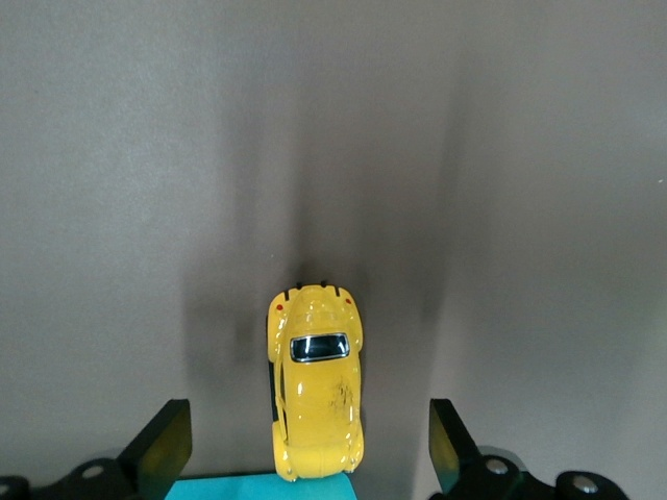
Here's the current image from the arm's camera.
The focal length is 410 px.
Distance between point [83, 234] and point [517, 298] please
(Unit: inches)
I get 8.7in.

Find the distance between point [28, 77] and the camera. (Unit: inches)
It's 6.2in away.

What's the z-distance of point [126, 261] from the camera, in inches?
It's about 7.2in away.

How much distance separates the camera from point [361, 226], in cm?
About 19.9cm.

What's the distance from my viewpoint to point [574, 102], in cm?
The camera is 20.3cm from point [574, 102].

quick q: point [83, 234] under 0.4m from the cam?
yes

